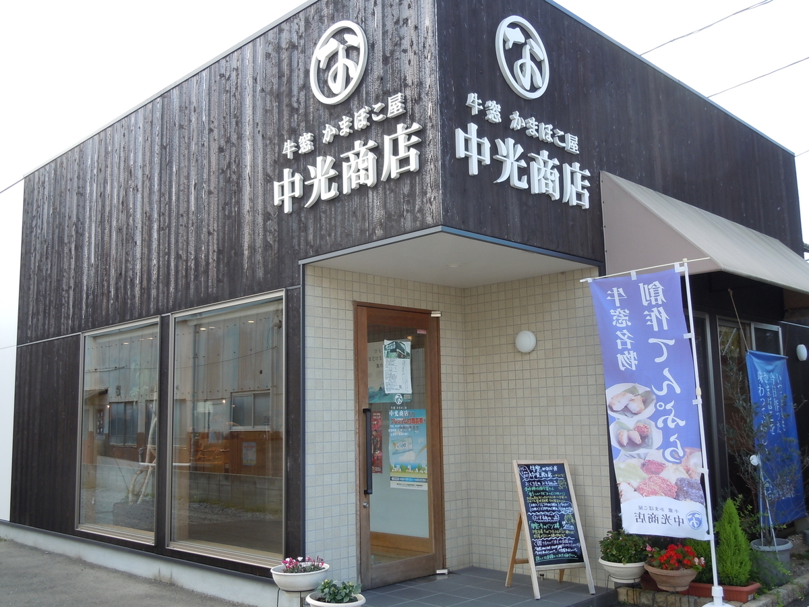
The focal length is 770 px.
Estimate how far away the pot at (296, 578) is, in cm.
472.0
